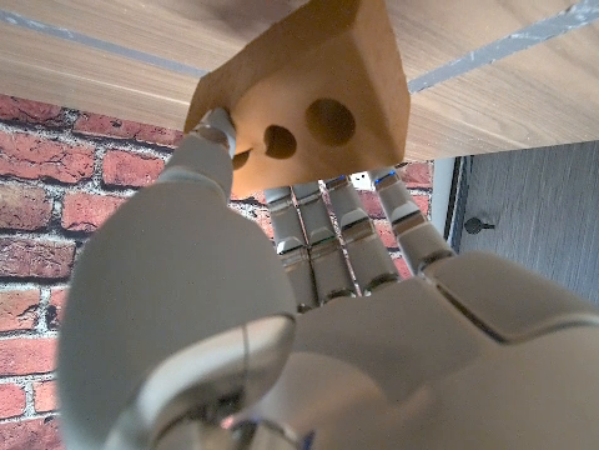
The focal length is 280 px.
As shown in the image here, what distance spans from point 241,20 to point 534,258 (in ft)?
5.476

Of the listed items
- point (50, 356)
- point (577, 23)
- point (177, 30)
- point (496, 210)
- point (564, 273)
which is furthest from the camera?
point (496, 210)

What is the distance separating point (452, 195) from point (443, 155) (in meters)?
1.533

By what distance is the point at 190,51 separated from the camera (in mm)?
207

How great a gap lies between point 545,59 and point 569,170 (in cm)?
152.4

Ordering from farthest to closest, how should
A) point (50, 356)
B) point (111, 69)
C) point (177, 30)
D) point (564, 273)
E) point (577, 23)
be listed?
point (564, 273)
point (50, 356)
point (111, 69)
point (177, 30)
point (577, 23)

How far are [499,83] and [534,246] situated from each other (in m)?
1.522

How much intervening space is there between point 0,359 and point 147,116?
15.31 inches

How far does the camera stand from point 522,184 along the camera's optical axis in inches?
55.54

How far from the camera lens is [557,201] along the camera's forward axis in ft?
4.198

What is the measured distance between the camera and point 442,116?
27.1 cm

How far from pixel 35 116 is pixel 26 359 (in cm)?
32.8

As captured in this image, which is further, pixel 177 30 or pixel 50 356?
pixel 50 356

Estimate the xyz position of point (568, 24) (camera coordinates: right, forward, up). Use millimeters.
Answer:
(130, 136, 89)

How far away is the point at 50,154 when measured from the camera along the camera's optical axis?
407 millimetres

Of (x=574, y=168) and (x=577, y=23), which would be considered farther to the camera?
(x=574, y=168)

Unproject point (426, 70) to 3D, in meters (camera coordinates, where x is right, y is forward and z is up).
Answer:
(0.086, 0.192, 0.097)

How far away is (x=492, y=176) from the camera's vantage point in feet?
5.079

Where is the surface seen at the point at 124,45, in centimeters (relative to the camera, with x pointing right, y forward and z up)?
(-13.1, 21.0, 12.3)

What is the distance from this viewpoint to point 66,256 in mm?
420

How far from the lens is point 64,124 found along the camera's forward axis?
41.2cm

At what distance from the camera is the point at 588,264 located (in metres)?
1.166

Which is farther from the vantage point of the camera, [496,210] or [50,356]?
[496,210]
